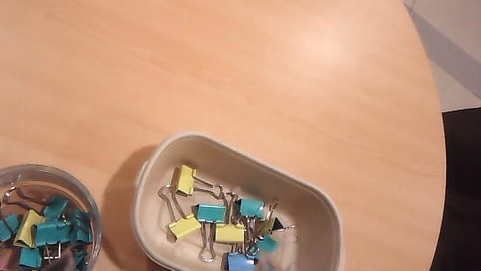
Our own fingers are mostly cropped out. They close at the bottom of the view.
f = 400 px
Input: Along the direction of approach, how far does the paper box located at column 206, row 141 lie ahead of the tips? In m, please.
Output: 0.232 meters from the fingertips.
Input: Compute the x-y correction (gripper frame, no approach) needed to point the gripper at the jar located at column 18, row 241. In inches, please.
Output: It's 5.0 inches left and 5.9 inches down in the gripper's frame.
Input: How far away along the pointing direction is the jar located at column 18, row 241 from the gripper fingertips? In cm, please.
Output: Approximately 14.7 centimeters.
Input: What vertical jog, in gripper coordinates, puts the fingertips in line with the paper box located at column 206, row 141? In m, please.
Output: You'd move 0.119 meters down.
